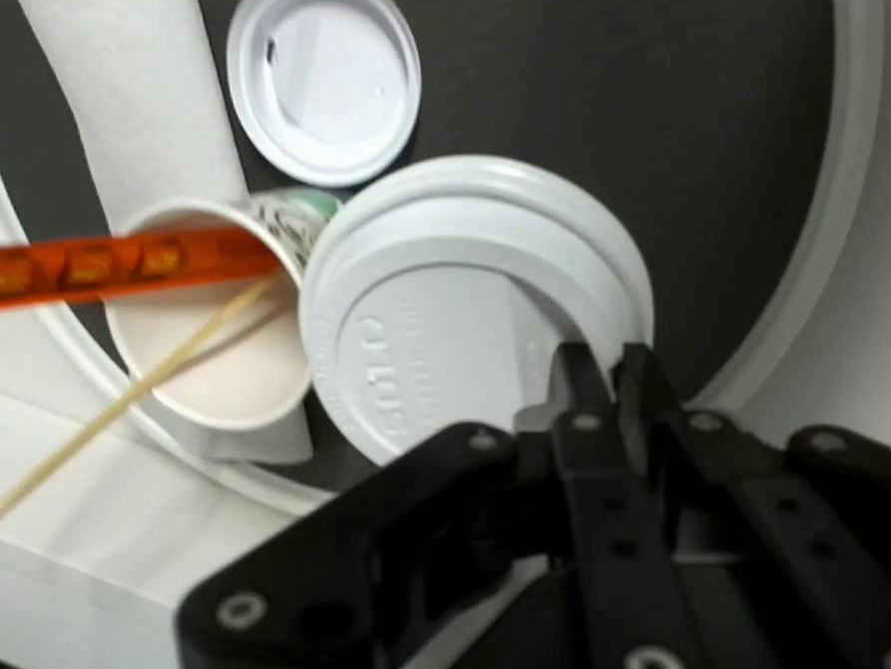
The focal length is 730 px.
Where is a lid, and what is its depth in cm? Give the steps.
Location: (323, 53)
Endpoints: (227, 72), (420, 72)
Size in the image = 420 - 227 = 193 px
Physical size ≈ 9.1 cm
Depth = focal length * physical size / size in the image = 730 * 9.1 / 193 = 34.4 cm
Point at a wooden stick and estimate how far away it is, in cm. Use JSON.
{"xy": [243, 301], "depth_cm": 32.3}
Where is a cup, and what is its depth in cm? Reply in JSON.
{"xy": [225, 405], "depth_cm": 29.5}
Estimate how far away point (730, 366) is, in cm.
34.6
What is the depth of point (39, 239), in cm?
40.9
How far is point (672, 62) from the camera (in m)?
0.305
